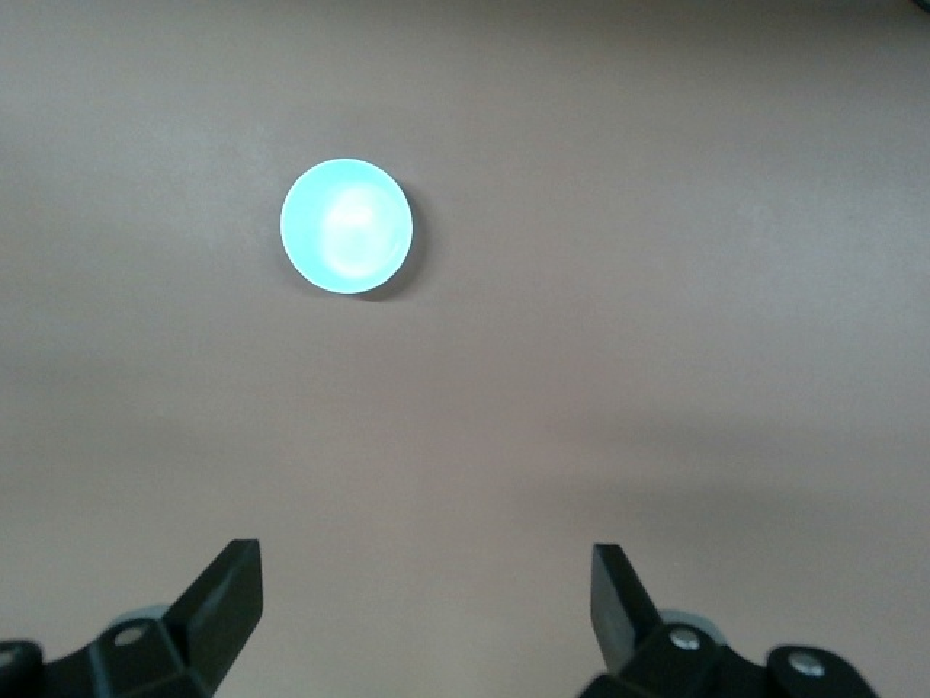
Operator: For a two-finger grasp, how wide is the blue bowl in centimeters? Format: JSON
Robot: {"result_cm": 12.1}
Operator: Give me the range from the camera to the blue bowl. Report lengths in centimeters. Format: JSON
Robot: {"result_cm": 54.4}
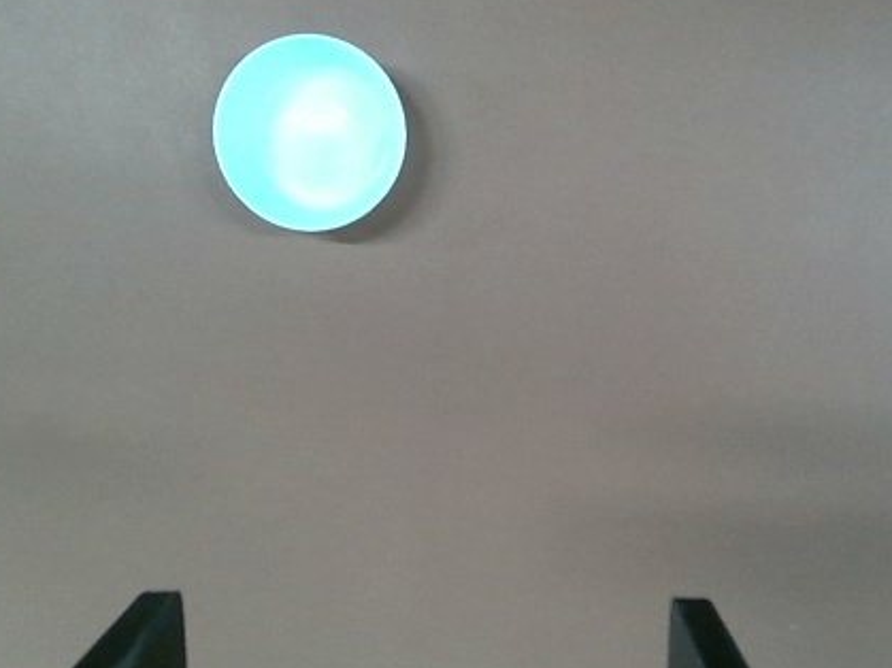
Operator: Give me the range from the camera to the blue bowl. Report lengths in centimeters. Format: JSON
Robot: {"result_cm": 54.4}
